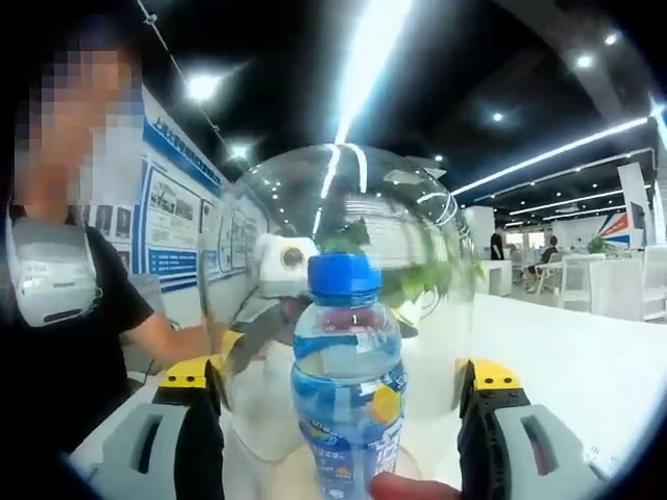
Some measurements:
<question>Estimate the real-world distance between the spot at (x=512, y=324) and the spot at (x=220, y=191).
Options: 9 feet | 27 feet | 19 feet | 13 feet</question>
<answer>13 feet</answer>
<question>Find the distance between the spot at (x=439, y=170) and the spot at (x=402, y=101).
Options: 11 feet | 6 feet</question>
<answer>6 feet</answer>
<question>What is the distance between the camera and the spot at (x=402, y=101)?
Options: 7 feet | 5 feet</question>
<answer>7 feet</answer>
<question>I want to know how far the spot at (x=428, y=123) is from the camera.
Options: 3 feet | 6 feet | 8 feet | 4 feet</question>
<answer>8 feet</answer>
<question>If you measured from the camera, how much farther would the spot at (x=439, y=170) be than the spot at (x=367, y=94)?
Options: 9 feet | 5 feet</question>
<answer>5 feet</answer>
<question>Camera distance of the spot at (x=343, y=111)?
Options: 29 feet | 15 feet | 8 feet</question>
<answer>8 feet</answer>
